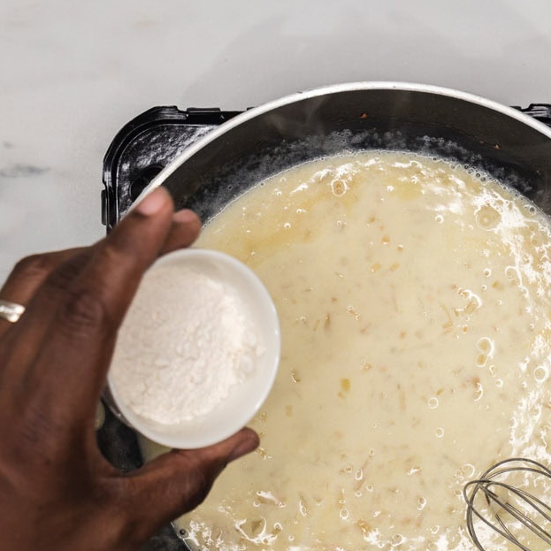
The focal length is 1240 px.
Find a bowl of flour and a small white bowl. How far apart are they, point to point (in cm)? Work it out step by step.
Bowl of flour: pixel (195, 349), depth ≈ 47.9 cm
Small white bowl: pixel (244, 386), depth ≈ 48.4 cm
Gap across the image ≈ 2.3 cm
Depth gap = 48.4 − 47.9 = 0.5 cm
Distance = √(gap across the image² + depth gap²) = √(2.3² + 0.5²) = 2.4 cm
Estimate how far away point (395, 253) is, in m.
0.587
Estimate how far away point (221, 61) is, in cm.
62.6
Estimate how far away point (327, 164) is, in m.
0.597
